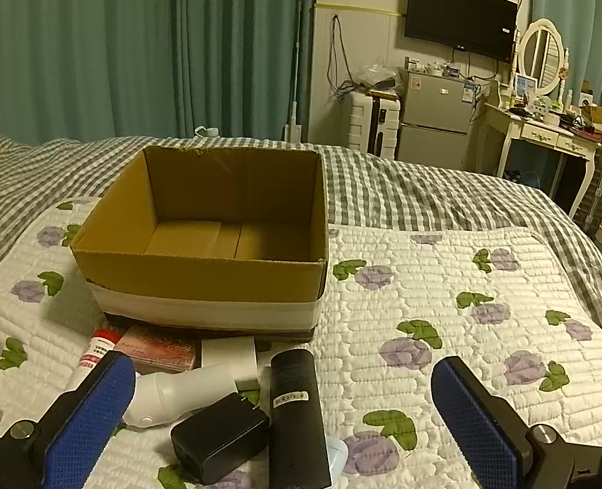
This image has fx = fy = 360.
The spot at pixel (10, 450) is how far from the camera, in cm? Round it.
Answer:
5 centimeters
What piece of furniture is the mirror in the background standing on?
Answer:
A white dressing table
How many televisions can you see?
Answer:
One
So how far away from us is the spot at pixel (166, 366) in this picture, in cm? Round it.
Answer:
27 centimeters
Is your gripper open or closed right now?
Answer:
Open
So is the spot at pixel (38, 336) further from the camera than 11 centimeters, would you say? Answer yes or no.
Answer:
yes
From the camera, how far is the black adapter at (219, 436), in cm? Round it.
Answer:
22 centimeters
